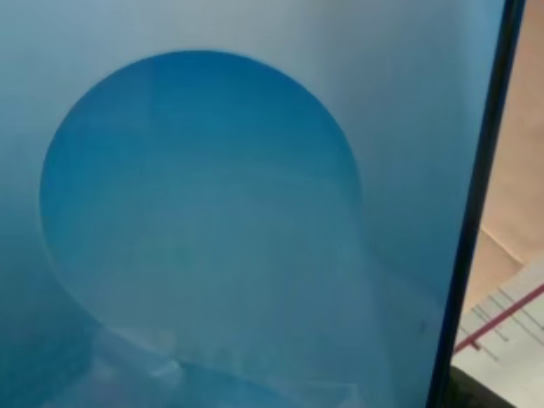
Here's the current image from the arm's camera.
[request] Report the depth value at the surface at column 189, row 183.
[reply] The surface at column 189, row 183 sits about 7.4 cm away.
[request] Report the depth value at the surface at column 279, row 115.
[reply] The surface at column 279, row 115 sits about 7.2 cm away.
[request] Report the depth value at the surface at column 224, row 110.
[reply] The surface at column 224, row 110 sits about 7.1 cm away.
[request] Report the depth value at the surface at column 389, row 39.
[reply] The surface at column 389, row 39 sits about 7.1 cm away.
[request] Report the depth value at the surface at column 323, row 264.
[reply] The surface at column 323, row 264 sits about 8.1 cm away.
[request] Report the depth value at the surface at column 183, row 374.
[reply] The surface at column 183, row 374 sits about 8.4 cm away.
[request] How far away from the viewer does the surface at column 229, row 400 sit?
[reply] Close to 8.6 cm.
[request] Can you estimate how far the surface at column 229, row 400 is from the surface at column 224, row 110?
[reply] roughly 4.4 cm
